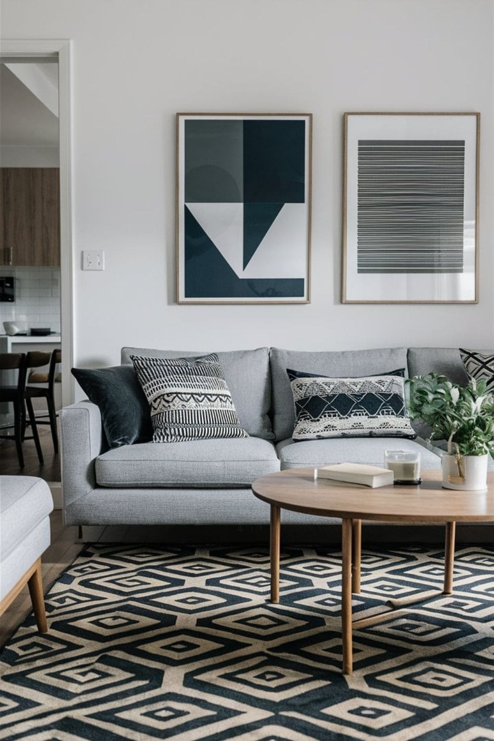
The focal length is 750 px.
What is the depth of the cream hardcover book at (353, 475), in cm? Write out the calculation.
Edges: (315, 469), (393, 482)
True size ~ 24.9 cm
Apparent size = sqrt((393 - 315)**2 + (482 - 469)**2) = 79 px
Depth = focal length * true size / apparent size = 750 * 24.9 / 79 = 236.4 cm
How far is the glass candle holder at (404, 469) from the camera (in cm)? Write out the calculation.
Edges: (384, 466), (420, 466)
True size ~ 11.4 cm
Apparent size = 420 - 384 = 36 px
Depth = focal length * true size / apparent size = 750 * 11.4 / 36 = 237.5 cm
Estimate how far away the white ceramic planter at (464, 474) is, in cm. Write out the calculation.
Edges: (442, 472), (487, 472)
True size ~ 14.0 cm
Apparent size = 487 - 442 = 45 px
Depth = focal length * true size / apparent size = 750 * 14.0 / 45 = 233.3 cm
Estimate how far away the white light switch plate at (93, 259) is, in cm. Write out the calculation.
Edges: (81, 260), (104, 260)
True size ~ 12.6 cm
Apparent size = 104 - 81 = 23 px
Depth = focal length * true size / apparent size = 750 * 12.6 / 23 = 410.9 cm
